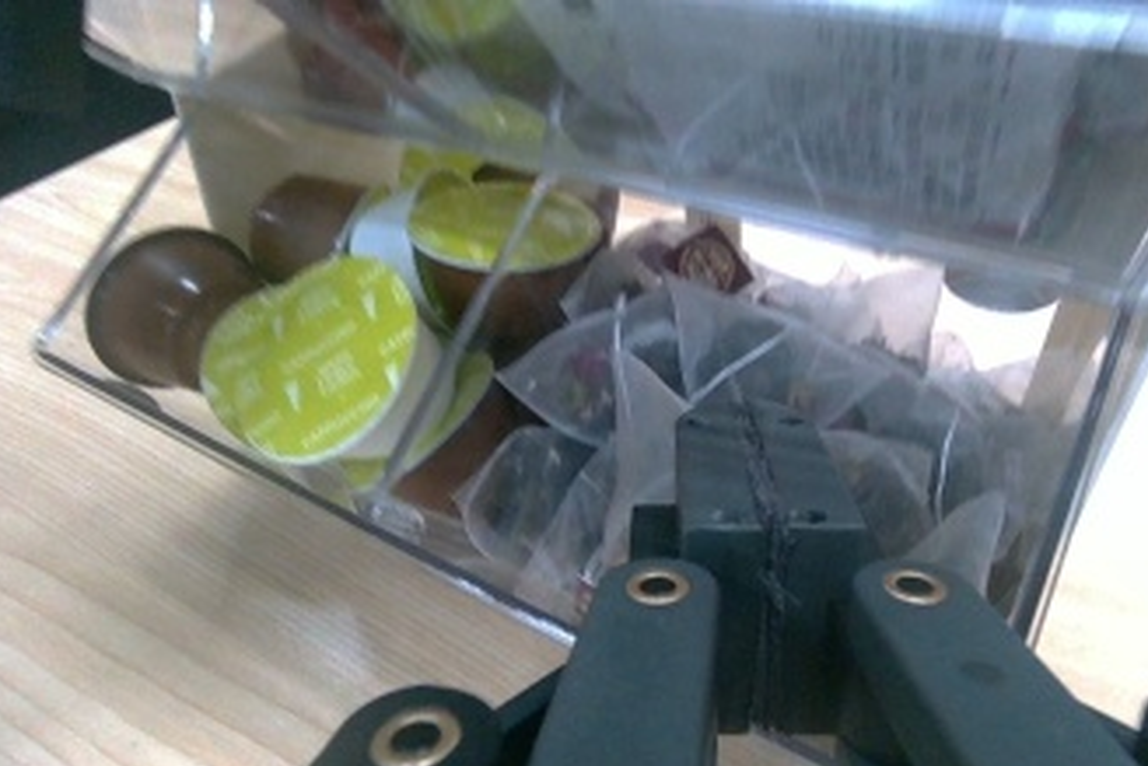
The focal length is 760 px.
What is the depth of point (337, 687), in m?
0.218
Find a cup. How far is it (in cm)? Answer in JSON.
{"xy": [176, 274], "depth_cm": 21.9}
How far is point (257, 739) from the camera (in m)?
0.209
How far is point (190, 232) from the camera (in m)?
0.231
